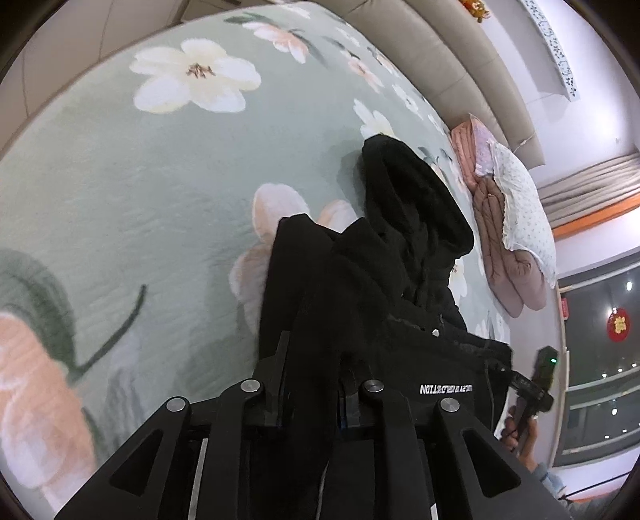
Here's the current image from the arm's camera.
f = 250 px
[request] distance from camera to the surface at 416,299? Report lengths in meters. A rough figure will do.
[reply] Looks like 0.31m.
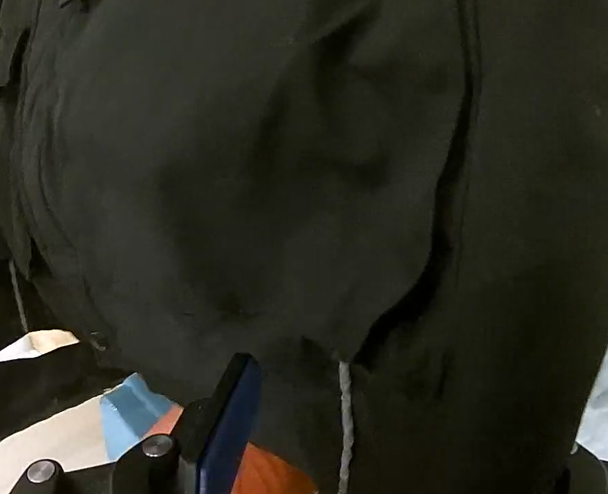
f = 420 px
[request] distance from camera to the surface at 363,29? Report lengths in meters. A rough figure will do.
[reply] Looks like 0.09m.
